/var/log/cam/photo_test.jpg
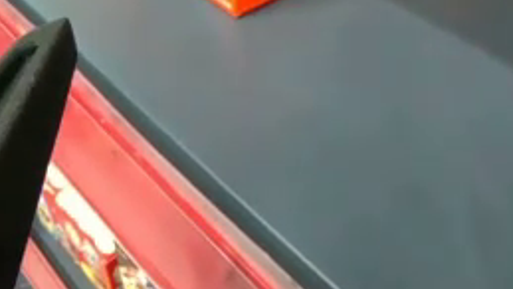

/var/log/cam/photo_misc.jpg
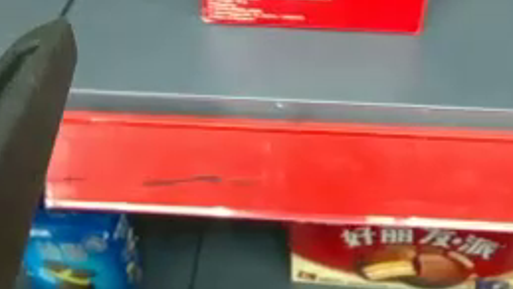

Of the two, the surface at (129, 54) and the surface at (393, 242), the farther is the surface at (393, 242).
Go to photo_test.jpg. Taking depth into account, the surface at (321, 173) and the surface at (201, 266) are 62 millimetres apart.
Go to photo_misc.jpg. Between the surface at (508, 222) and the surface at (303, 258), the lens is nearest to the surface at (508, 222).
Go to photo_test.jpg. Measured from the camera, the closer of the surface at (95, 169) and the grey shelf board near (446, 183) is the grey shelf board near (446, 183).
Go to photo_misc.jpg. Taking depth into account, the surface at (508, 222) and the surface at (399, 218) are 43 millimetres apart.
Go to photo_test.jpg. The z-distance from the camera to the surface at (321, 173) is 261 millimetres.
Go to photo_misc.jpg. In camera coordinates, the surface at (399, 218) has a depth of 266 millimetres.
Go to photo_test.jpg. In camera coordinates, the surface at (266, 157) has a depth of 267 millimetres.
